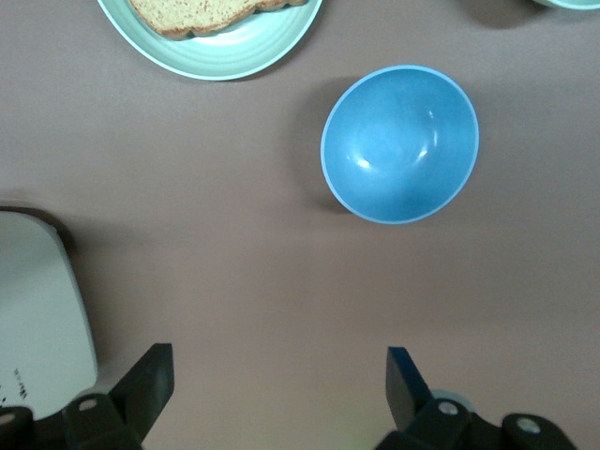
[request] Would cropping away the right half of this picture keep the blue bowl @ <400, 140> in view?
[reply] no
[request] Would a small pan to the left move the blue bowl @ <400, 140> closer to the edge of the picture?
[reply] yes
